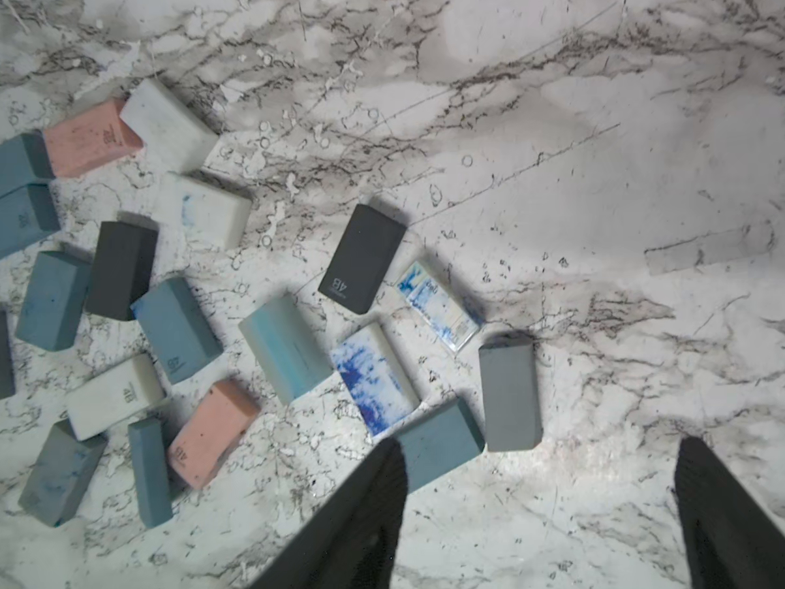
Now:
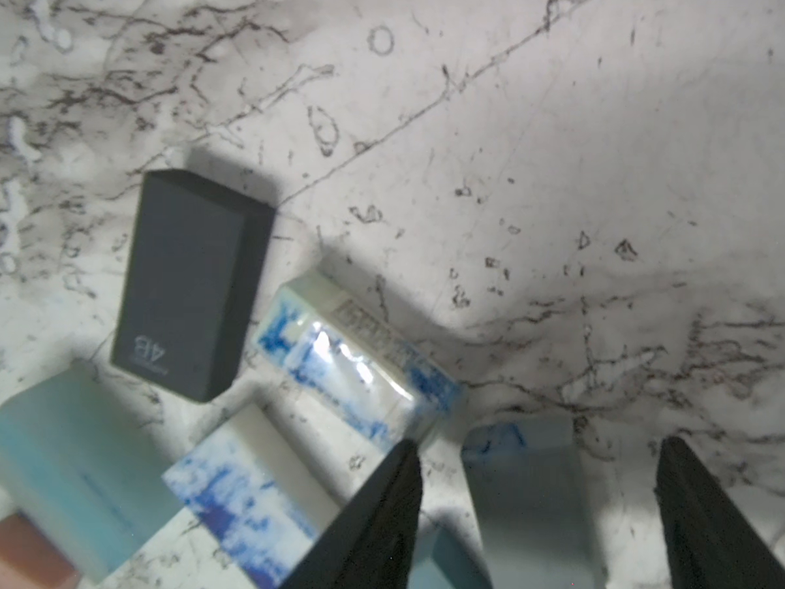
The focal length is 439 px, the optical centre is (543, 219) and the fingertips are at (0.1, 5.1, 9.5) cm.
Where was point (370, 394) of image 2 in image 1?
[446, 313]
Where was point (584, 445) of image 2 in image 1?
[537, 357]
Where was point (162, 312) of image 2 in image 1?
[350, 267]
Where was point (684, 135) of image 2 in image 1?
[591, 214]
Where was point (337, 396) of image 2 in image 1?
[429, 314]
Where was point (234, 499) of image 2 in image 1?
[363, 366]
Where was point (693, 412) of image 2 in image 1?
[589, 343]
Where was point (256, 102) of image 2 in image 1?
[407, 179]
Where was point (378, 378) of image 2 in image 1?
[452, 306]
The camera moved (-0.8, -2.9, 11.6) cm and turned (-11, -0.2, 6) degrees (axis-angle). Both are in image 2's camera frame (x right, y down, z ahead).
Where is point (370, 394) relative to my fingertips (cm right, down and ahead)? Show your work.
In image 1: (446, 313)
Lens distortion: small
With the camera's turn undone = (446, 313) rotated by (11, 0.2, -6) degrees = (456, 237)
Parallax in y = 237 - 394 = -157 px
Pixels from centre = 237 - 219 = 18 px
Depth = (focal length * move down - pixels from centre * move ahead) / parallax = (439 * (-2.9) - 18 * 11.6) / (-157) = (-1273.1 - 208.8) / (-157) = -1481.9 / (-157) = 9.4 cm
Right of the camera ≈ -3.7 cm
Down from the camera ≈ 3.5 cm
From the fingertips = (right, down, depth) - fingertips = (-3.7, 3.5, 9.4) - (0.1, 5.1, 9.5) = (-3.8, -1.6, -0.1) cm
Between the fingers? maybe
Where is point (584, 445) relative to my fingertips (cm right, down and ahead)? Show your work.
In image 1: (537, 357)
Lens distortion: small
With the camera's turn undone = (537, 357) rotated by (11, 0.2, -6) degrees = (548, 269)
Parallax in y = 269 - 445 = -176 px
Pixels from centre = 269 - 219 = 50 px
Depth = (focal length * move down - pixels from centre * move ahead) / parallax = (439 * (-2.9) - 50 * 11.6) / (-176) = (-1273.1 - 580) / (-176) = -1853.1 / (-176) = 10.5 cm
Right of the camera ≈ 1.0 cm
Down from the camera ≈ 5.0 cm
From the fingertips = (right, down, depth) - fingertips = (1.0, 5.0, 10.5) - (0.1, 5.1, 9.5) = (0.9, -0.1, 1.0) cm
Between the fingers? maybe
